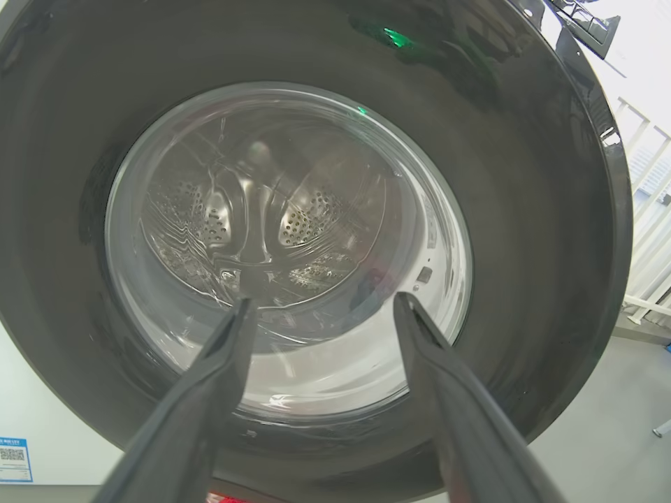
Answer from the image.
Of pixel (33, 375) and pixel (516, 377), the one farther from the camera is pixel (33, 375).
The depth of pixel (48, 228) is 0.238 metres.
The camera's distance to pixel (501, 251) comes out to 0.240 metres.
The camera's distance to pixel (542, 420) comes out to 0.262 metres.
The camera sees pixel (159, 110) at a depth of 0.234 metres.
The range from the camera to pixel (153, 121) is 0.239 metres.
The real-world distance between pixel (48, 228) and pixel (542, 420) is approximately 0.396 metres.
